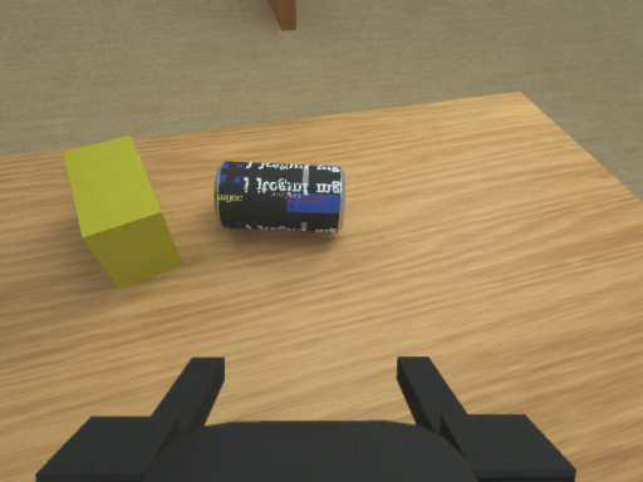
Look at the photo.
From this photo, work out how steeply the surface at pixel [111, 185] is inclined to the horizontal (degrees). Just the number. 0
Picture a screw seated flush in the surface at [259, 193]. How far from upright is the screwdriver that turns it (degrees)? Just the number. 41
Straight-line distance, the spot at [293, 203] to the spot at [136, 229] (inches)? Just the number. 5
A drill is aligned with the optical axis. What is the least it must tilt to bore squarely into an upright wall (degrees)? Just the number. 51
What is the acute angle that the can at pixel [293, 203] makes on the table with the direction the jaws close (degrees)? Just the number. 1
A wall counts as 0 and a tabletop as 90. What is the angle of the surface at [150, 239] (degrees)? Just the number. 0
